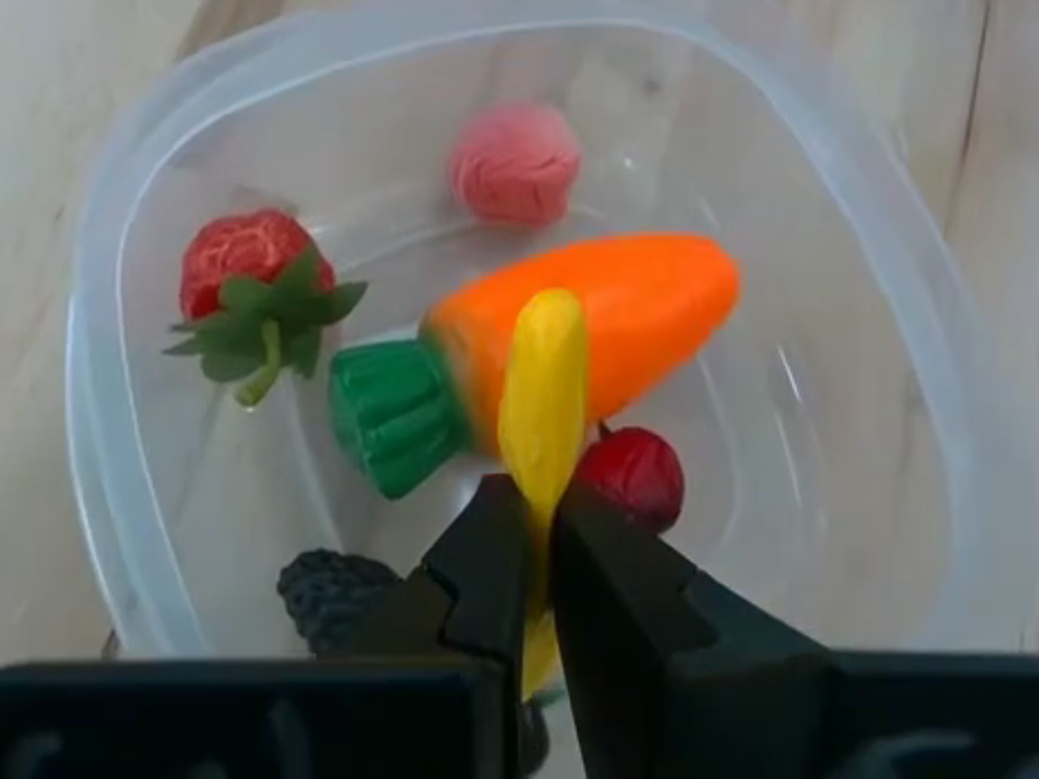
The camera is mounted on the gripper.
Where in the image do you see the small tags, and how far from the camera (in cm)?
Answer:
I can't see the small tags here.
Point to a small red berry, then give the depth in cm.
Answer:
<633, 474>, 16.5 centimeters
